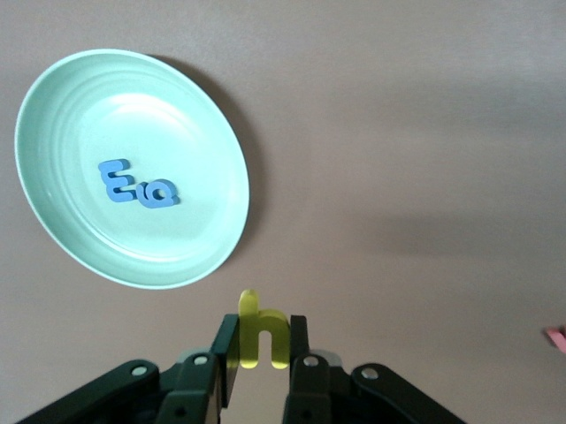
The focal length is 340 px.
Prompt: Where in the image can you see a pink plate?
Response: Pink plate not found.

Prompt: What's the z-distance of the point at (477, 335) from the camera? A rough figure will do.
Response: ~32 centimetres.

Prompt: I'd like the distance from the camera to the green plate near (53, 116). A rough figure will do.
Response: ~28 centimetres.

